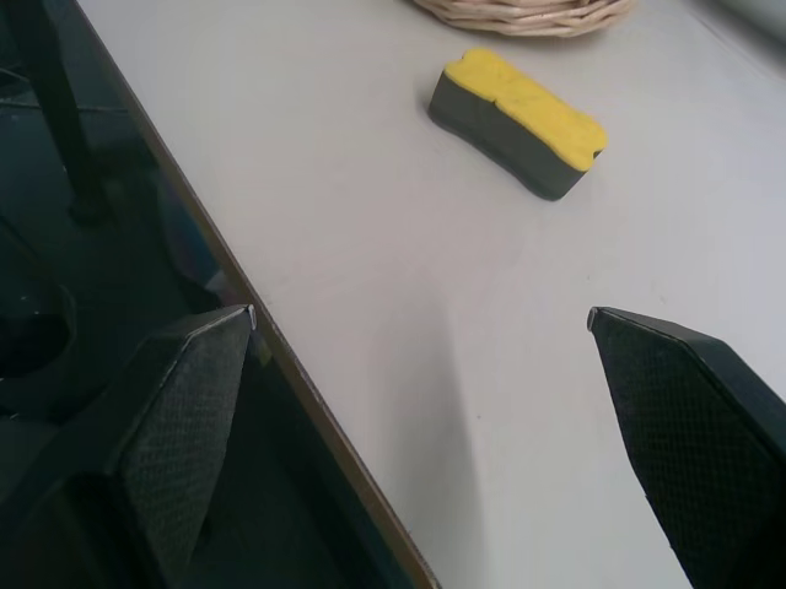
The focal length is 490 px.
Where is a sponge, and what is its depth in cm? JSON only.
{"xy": [517, 120], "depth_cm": 19.9}
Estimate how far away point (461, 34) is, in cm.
27.4
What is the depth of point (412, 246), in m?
0.185
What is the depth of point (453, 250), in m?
0.188
